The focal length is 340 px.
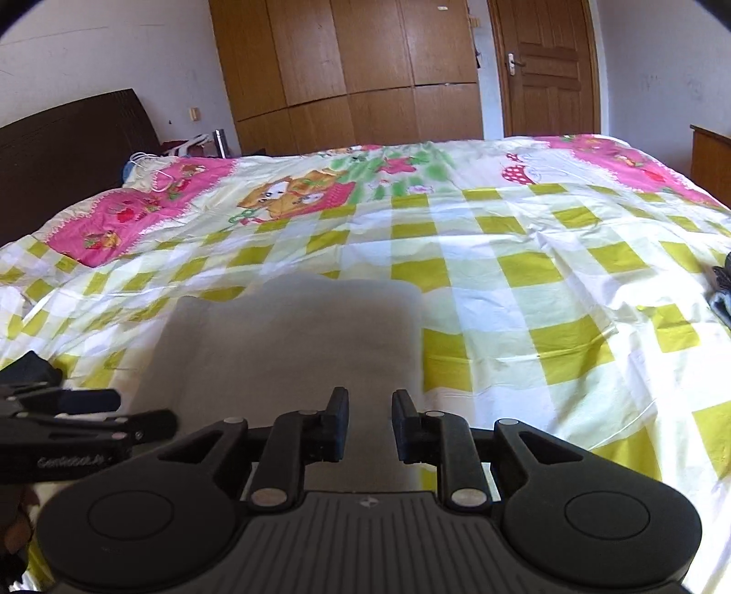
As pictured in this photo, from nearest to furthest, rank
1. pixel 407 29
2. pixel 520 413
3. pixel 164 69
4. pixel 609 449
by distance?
pixel 609 449, pixel 520 413, pixel 164 69, pixel 407 29

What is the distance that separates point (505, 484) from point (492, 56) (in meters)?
2.893

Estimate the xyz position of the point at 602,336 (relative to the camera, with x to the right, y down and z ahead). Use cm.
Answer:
(17.4, 1.4, 21.0)

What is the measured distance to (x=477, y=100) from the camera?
1770 mm

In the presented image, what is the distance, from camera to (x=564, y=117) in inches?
82.25

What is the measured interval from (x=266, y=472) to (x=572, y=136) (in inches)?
54.68

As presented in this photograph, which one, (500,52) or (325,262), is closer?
(325,262)

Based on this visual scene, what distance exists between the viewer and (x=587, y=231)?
0.340m

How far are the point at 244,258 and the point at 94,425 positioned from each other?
1.134 feet

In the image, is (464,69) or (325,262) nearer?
(325,262)

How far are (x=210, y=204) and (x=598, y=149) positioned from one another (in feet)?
3.669

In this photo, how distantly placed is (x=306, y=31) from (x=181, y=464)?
2.409 meters

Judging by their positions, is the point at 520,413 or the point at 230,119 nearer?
the point at 520,413

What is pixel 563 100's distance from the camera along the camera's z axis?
2.002 m

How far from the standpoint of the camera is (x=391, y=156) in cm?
84.2

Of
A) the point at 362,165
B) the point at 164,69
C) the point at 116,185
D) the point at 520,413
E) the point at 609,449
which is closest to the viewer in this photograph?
the point at 609,449

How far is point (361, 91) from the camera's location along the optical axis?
1814 millimetres

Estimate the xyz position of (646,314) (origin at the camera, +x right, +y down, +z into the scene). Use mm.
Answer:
(231, -3, 213)

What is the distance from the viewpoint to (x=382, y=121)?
1.928 m

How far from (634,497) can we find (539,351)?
0.196 meters

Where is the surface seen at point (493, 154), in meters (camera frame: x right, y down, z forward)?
(0.288, -0.375, 0.684)

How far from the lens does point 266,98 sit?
6.173ft

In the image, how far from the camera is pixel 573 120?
2085mm
